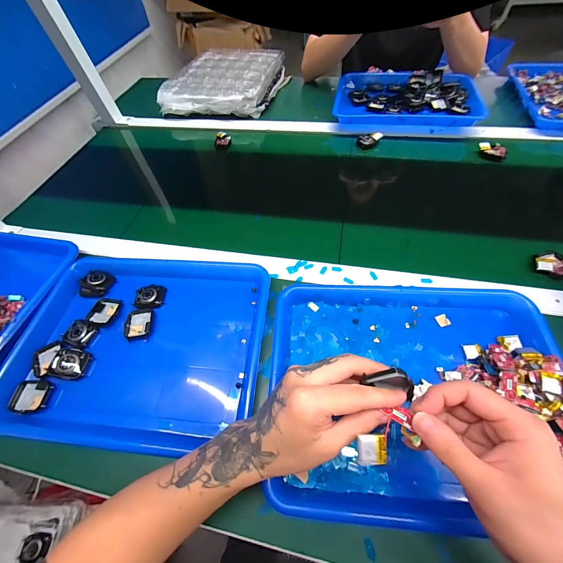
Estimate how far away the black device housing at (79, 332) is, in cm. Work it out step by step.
Edges: (88, 321), (70, 346)
Physical span ≈ 4.5 cm
Span in the image = √((88 − 70)² + (346 − 321)²) = 31 px
Focal length ≈ 260 px
Distance from the camera = focal length × physical span / span in the image = 260 × 4.5 / 31 = 37.7 cm
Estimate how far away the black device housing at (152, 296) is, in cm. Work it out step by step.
Edges: (135, 296), (165, 296)
Physical span ≈ 4.6 cm
Span in the image = 165 − 135 = 30 px
Distance from the camera = focal length × physical span / span in the image = 260 × 4.6 / 30 = 39.9 cm
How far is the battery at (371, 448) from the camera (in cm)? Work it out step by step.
Edges: (371, 433), (371, 466)
Physical span ≈ 2.4 cm
Span in the image = 466 − 433 = 33 px
Distance from the camera = focal length × physical span / span in the image = 260 × 2.4 / 33 = 18.9 cm
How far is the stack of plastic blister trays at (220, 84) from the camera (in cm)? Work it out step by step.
Edges: (160, 85), (284, 84)
Physical span ≈ 35.8 cm
Span in the image = √((284 − 160)² + (85 − 84)²) = 124 px
Distance from the camera = focal length × physical span / span in the image = 260 × 35.8 / 124 = 75.1 cm
